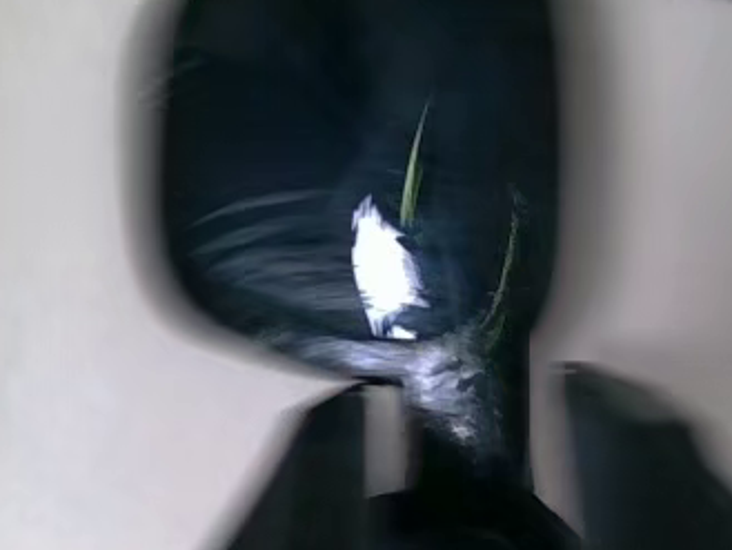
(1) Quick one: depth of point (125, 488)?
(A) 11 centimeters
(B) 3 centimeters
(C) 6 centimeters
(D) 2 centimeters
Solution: A
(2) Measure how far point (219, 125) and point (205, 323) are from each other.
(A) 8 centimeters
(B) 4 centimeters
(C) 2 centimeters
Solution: C
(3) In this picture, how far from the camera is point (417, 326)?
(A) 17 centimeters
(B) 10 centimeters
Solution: B
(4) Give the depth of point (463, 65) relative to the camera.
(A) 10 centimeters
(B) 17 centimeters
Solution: A
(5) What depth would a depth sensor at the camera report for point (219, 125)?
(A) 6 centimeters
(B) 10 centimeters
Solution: B
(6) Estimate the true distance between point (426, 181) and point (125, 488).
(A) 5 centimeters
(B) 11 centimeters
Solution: A
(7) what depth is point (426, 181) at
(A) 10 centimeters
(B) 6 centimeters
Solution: A
